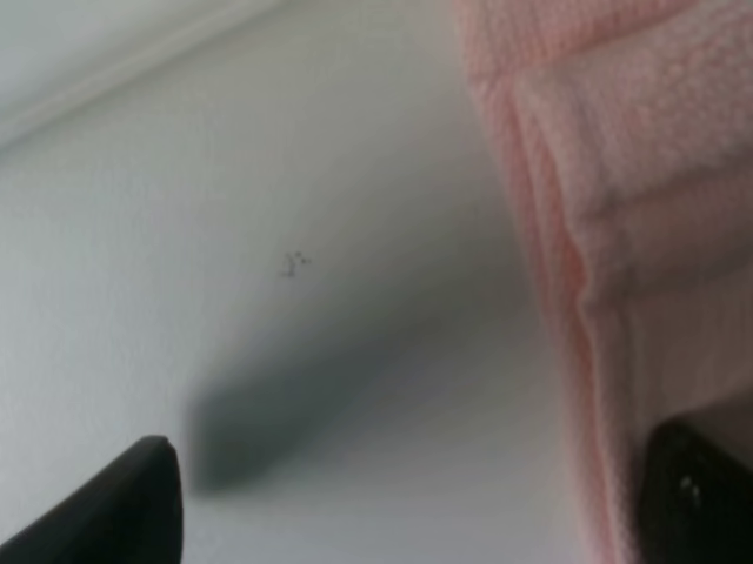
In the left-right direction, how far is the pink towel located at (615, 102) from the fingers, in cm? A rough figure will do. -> 3 cm right.
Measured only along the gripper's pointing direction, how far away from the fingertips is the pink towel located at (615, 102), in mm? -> 5 mm.
